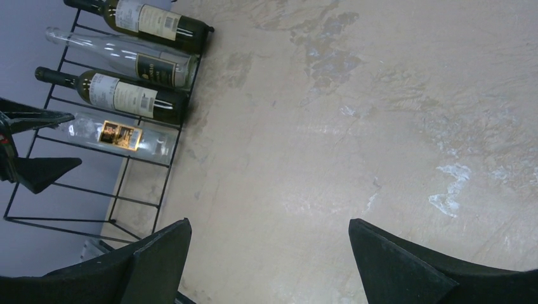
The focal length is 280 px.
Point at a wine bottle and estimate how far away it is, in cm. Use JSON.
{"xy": [111, 91], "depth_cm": 54.3}
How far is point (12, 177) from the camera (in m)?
0.393
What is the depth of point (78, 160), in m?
0.472
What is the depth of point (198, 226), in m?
0.522
